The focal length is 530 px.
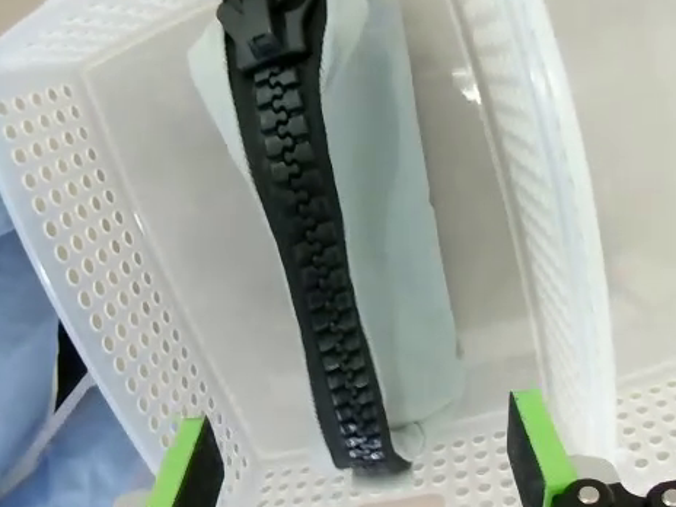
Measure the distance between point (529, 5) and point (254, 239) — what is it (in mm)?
172

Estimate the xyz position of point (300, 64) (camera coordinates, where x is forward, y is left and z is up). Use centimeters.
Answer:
(15.1, 1.1, 5.6)

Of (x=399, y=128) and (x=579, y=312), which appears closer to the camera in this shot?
(x=579, y=312)

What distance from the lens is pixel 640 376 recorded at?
0.262 meters

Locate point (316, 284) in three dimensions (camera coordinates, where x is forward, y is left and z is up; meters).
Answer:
(0.169, 0.007, -0.010)

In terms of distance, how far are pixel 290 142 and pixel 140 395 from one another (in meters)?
0.158

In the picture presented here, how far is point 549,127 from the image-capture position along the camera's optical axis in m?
0.163

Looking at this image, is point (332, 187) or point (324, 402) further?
point (324, 402)

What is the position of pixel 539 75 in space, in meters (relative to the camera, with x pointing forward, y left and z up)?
(0.157, -0.065, 0.058)

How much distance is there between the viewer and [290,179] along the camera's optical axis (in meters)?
0.159

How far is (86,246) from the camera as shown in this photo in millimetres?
230

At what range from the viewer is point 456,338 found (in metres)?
0.272

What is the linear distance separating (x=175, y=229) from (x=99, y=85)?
0.086m

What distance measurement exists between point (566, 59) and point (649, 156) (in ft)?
0.207

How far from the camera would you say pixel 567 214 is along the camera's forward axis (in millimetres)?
173

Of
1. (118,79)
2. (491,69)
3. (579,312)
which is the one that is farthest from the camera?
(118,79)

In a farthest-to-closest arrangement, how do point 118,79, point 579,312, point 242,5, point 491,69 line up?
1. point 118,79
2. point 491,69
3. point 579,312
4. point 242,5

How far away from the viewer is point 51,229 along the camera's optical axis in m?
0.212

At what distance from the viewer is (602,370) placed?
7.45 inches

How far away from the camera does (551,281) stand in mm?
230

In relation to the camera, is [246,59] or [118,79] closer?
[246,59]

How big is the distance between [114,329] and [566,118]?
0.213 m

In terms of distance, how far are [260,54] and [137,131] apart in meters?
0.126
